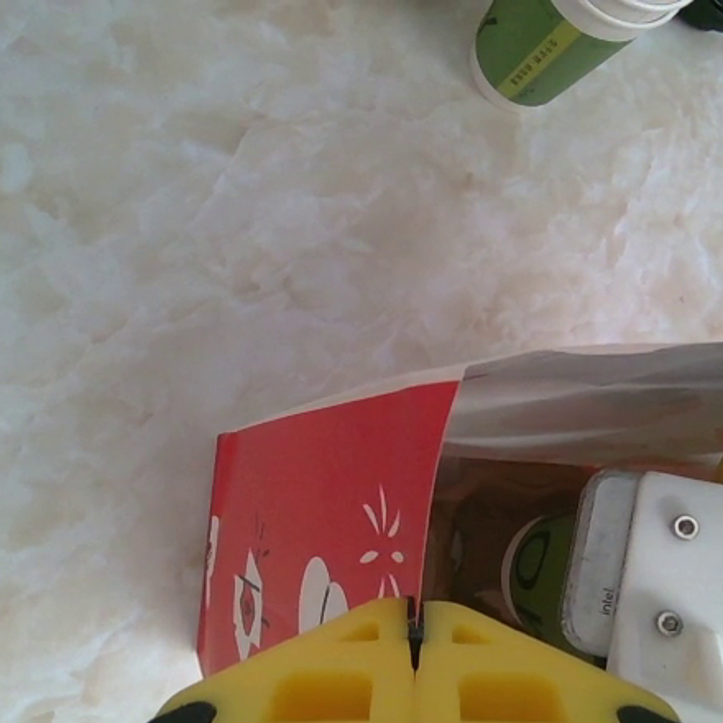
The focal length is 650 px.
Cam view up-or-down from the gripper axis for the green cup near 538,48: Up
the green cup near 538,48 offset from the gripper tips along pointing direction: 334 mm
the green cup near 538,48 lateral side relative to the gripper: Right
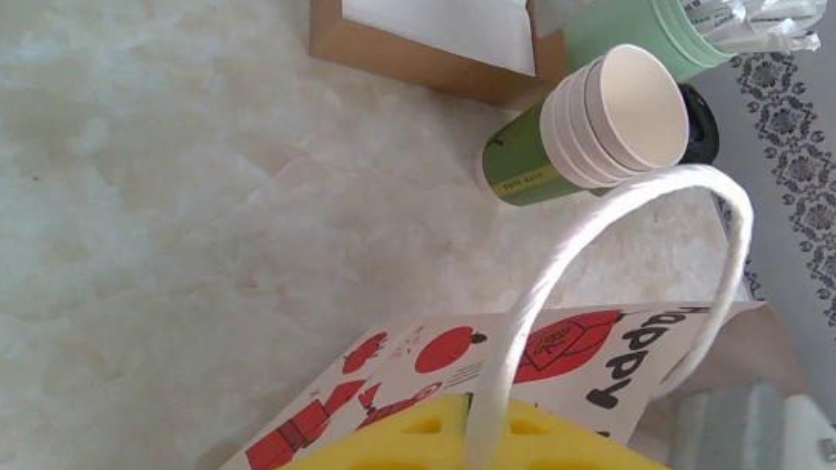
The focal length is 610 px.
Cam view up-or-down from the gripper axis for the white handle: Up
